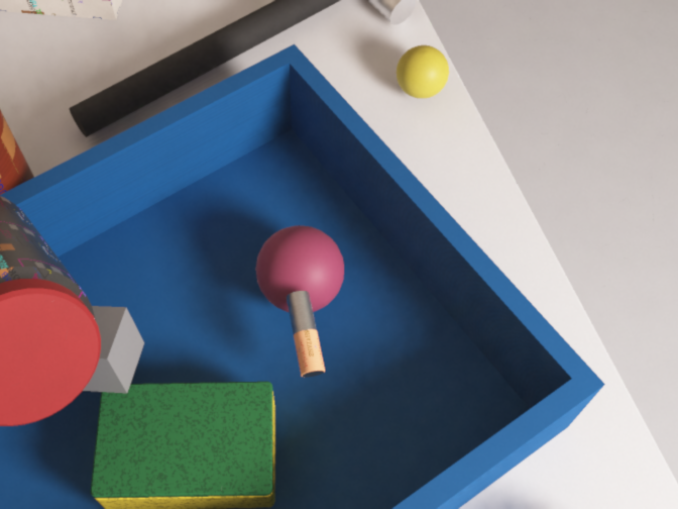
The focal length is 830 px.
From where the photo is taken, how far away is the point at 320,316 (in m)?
0.55

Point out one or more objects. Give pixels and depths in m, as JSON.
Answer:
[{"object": "battery", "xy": [305, 333], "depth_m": 0.487}, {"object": "ball", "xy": [300, 267], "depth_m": 0.504}]

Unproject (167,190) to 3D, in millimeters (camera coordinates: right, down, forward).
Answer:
(-122, -46, 585)

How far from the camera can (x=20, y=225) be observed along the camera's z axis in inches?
17.56

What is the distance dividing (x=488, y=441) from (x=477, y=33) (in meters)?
1.19

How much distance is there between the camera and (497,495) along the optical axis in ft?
1.63

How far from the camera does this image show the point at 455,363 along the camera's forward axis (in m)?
0.53

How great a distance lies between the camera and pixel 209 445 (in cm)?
46.6

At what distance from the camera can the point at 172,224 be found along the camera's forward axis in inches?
22.80

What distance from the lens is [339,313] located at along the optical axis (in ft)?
1.80

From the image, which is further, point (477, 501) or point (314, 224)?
point (314, 224)

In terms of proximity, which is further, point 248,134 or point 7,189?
point 248,134

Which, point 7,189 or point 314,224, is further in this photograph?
point 314,224

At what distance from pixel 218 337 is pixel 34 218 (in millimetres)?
140

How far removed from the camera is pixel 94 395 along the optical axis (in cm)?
51.5

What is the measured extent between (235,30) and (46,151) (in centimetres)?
17.2

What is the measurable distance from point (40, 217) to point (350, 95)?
0.837 feet

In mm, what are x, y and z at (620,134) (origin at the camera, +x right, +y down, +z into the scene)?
(466, -198, 1396)
